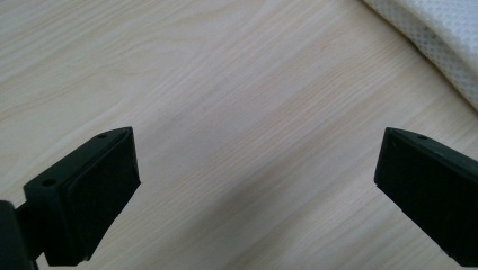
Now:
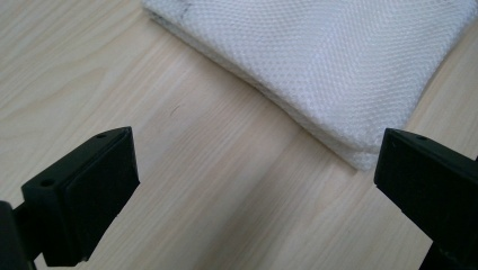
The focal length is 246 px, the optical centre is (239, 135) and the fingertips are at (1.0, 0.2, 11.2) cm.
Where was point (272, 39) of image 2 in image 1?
out of view
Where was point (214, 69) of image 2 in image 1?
[370, 16]
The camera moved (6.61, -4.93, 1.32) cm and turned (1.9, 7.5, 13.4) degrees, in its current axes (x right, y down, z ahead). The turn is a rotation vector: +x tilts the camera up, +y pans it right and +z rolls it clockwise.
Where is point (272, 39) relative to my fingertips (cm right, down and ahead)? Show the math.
Match in image 1: out of view, so can't triangulate
Estimated depth ~ 16.4 cm
Right of the camera = (x - centre x) * depth / focal length = (272 - 239) * 16.4 / 246 = 2.2 cm
Down from the camera = (y - centre y) * depth / focal length = (39 - 135) * 16.4 / 246 = -6.4 cm
From the fingertips = (right, down, depth) - fingertips = (2.2, -6.4, 16.4) - (1.0, 0.2, 11.2) = (1.2, -6.6, 5.2) cm
Between the fingers? no
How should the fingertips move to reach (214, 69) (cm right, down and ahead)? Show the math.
Match in image 1: (370, 16)
Lens distortion: small
Without the rotation = (370, 16) rotated by (-1.9, -7.5, -13.4) degrees = (302, 10)
Disparity in x = 302 - 214 = 88 px
Pixels from centre = 302 - 239 = 63 px
Depth = (focal length * move right - pixels from centre * move ahead) / disparity = (246 * 6.61 - 63 * 1.32) / 88 = (1626.06 - 83.16) / 88 = 1542.9 / 88 = 17.5 cm
Right of the camera = (x - centre x) * depth / focal length = (214 - 239) * 17.5 / 246 = -1.8 cm
Down from the camera = (y - centre y) * depth / focal length = (69 - 135) * 17.5 / 246 = -4.7 cm
From the fingertips = (right, down, depth) - fingertips = (-1.8, -4.7, 17.5) - (1.0, 0.2, 11.2) = (-2.8, -4.9, 6.3) cm
Between the fingers? no
